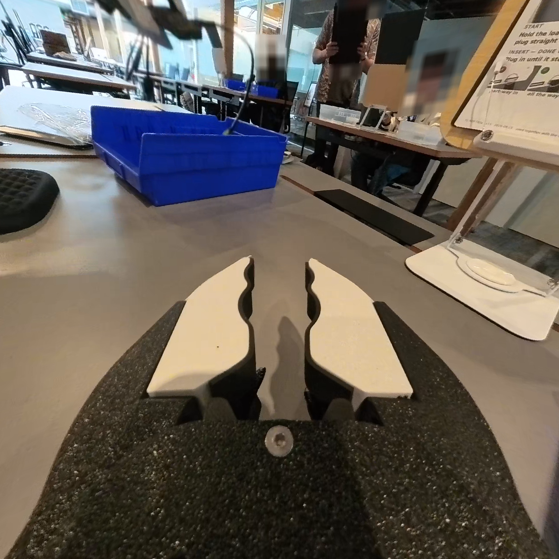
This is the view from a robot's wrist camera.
(1) Please verify whether the lens is less than 60cm from the blue bin @ (196, 169).
Solution: Yes
(2) Depth estimate for the black strip @ (371, 208), please.
Solution: 52.2cm
(3) Let me know the depth of the person @ (324, 54).
Solution: 229.4cm
(4) How far from the camera would you say the grey table @ (121, 272) is?
Solution: 24.2cm
(5) Is the instruction board @ (514, 75) further back in the scene than point (51, 25)?
Solution: No
(6) I want to know how far point (75, 263) is from the camera.
Solution: 24.2cm
(7) is point (56, 157) more distant from the lens than point (106, 25)
Solution: No
(8) Looking at this photo, is point (88, 19) farther from the camera than point (506, 375)?
Solution: Yes
